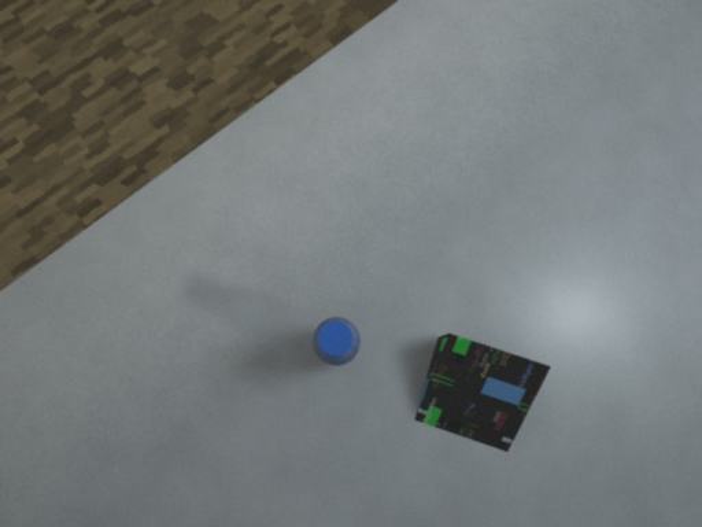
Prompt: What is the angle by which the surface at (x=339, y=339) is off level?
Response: 0 deg.

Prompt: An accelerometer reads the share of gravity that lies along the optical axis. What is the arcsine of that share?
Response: 77 deg.

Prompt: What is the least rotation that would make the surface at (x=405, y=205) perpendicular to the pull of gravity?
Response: 0 deg.

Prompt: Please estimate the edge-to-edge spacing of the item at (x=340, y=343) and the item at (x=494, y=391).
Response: 0.082m.

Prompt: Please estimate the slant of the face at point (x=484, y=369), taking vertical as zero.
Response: 58 deg.

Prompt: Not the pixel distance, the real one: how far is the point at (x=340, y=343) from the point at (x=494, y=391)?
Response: 0.185m.

